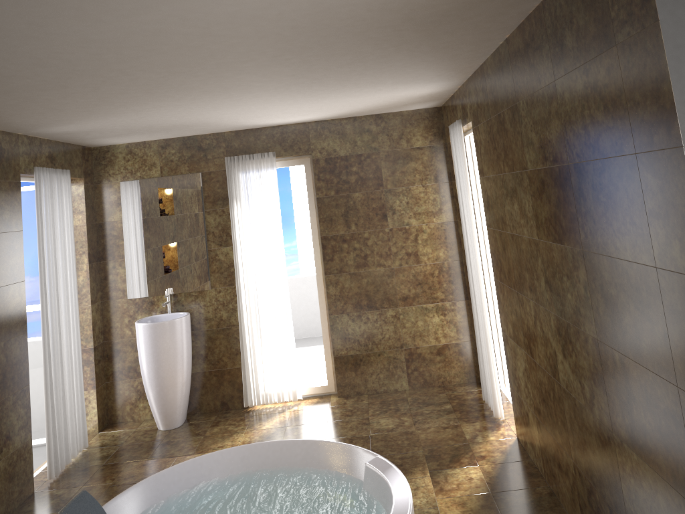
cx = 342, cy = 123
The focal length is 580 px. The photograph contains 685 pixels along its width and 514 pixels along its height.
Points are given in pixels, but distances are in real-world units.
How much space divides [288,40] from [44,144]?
117 inches

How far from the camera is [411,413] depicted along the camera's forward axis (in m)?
4.61

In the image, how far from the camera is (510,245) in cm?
353

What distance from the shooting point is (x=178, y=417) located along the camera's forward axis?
4.88 m

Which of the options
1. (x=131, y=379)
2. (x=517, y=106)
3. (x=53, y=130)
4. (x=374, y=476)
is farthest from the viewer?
(x=131, y=379)

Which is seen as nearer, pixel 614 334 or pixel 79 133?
pixel 614 334

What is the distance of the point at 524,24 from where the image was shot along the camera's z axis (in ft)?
9.16

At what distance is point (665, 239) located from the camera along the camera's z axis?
1.73 metres

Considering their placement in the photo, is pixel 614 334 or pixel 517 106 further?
pixel 517 106

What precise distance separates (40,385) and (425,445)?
3312mm

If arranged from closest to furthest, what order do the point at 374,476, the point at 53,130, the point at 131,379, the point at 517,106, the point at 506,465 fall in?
the point at 517,106 → the point at 374,476 → the point at 506,465 → the point at 53,130 → the point at 131,379

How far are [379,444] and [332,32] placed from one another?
281cm

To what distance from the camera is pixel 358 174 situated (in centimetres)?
540

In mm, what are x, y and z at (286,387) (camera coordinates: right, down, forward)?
(-496, 2337, 5136)

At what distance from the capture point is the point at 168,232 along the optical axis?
5365 millimetres

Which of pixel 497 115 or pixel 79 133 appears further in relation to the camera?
pixel 79 133

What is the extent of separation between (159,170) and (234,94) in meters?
2.05

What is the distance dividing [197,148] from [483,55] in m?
3.05

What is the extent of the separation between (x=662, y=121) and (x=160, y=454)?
14.3 feet

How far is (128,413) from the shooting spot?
17.0 feet

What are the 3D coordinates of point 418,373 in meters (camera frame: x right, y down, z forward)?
(0.68, 2.23, 5.17)

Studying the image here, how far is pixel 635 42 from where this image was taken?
177 cm

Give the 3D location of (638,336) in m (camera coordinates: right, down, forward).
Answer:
(1.01, 0.73, 1.98)
